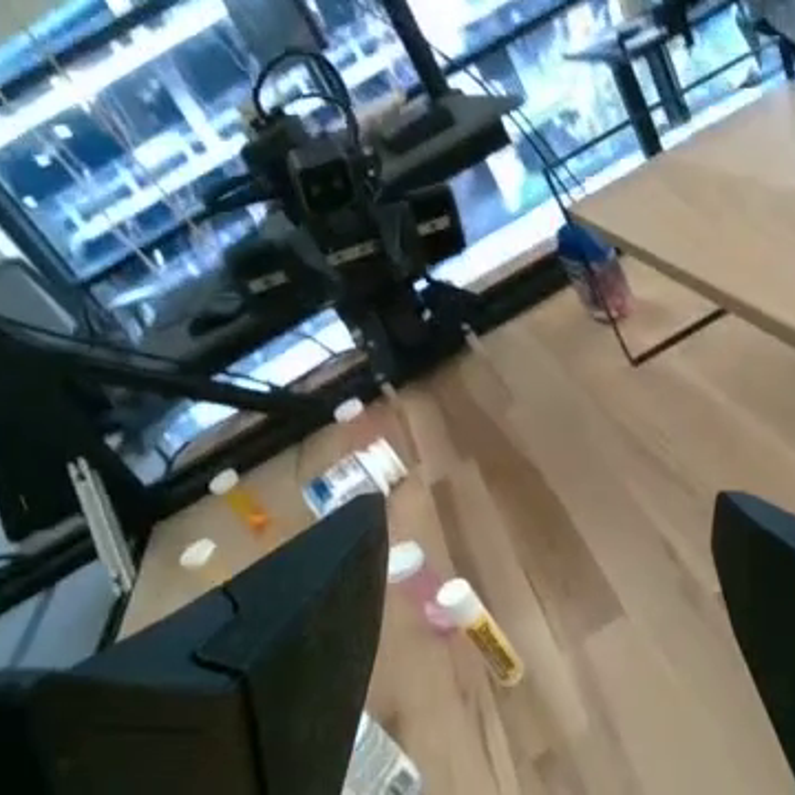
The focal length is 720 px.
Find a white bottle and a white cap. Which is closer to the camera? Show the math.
White bottle: at (369, 471), depth ≈ 58.6 cm
White cap: at (458, 597), depth ≈ 36.3 cm
Comparison: 36.3 < 58.6
Closer: white cap
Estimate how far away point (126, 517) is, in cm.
77.4
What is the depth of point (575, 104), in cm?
349.5
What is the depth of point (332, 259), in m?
0.568
